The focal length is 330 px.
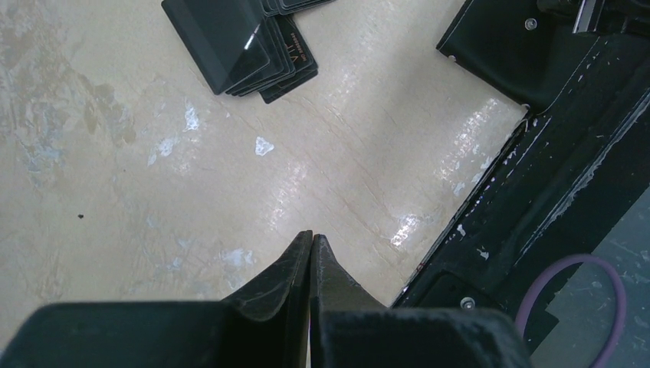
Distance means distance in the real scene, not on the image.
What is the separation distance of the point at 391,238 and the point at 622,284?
0.21 metres

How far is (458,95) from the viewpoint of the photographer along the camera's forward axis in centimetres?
28.0

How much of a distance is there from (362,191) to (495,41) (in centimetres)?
16.1

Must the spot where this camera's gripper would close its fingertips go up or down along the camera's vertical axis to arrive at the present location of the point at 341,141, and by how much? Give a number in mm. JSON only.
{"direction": "up", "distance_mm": 64}

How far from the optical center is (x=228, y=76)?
0.879 feet

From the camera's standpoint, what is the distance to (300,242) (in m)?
0.13

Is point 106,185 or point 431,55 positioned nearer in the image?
point 431,55

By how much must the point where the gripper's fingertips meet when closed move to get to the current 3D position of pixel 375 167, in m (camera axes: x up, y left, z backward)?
(0.041, -0.049, -0.145)

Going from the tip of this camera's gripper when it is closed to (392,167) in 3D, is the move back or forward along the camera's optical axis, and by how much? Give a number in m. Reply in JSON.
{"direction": "forward", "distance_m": 0.144}

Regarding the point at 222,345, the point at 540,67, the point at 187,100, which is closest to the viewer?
the point at 222,345

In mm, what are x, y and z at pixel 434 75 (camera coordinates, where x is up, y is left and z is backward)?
(94, -88, -279)

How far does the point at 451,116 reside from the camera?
28.3 cm

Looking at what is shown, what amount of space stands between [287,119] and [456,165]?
0.506ft

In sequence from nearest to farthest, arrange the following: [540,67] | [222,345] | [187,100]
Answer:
[222,345] < [540,67] < [187,100]

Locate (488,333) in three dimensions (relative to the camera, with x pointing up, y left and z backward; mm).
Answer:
(-14, -16, -32)

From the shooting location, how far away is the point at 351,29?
27.7cm

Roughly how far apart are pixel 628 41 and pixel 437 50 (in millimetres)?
150

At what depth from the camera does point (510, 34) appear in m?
0.26

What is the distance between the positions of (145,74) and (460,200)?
30.4cm

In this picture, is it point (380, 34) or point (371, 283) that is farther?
point (371, 283)

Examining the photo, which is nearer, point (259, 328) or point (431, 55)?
point (259, 328)

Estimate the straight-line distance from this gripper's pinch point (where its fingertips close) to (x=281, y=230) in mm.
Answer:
165

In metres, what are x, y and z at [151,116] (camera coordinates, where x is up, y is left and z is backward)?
(0.064, 0.163, -0.298)

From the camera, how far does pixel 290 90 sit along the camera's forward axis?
0.938 ft

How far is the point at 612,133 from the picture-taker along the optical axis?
0.890ft

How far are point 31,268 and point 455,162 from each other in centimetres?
42.9

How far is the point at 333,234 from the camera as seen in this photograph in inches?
12.04
